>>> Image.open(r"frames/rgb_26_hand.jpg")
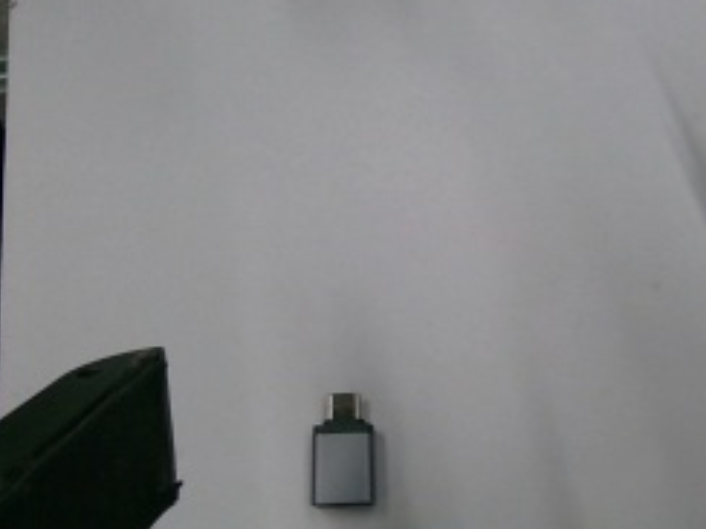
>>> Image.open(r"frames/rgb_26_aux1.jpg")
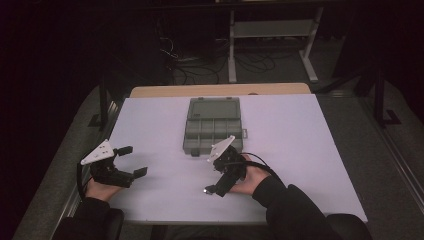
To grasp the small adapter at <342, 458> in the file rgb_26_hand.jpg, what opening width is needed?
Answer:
Roughly 14 millimetres.
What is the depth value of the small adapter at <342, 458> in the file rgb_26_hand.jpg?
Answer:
Roughly 145 millimetres.
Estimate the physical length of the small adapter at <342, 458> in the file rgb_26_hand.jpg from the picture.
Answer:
Roughly 26 millimetres.
